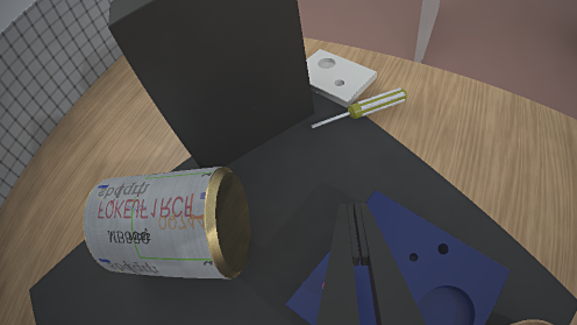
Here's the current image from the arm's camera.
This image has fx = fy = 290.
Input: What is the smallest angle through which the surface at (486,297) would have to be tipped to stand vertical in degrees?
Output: approx. 90 degrees
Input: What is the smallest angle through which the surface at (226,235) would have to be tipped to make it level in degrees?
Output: approx. 90 degrees
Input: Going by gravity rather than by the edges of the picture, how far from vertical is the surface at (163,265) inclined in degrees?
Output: approx. 23 degrees
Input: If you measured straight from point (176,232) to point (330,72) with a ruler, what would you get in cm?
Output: approx. 22.1 cm
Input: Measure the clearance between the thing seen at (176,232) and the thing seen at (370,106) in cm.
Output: approx. 8.5 cm
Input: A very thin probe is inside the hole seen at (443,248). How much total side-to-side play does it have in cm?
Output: approx. 0.7 cm
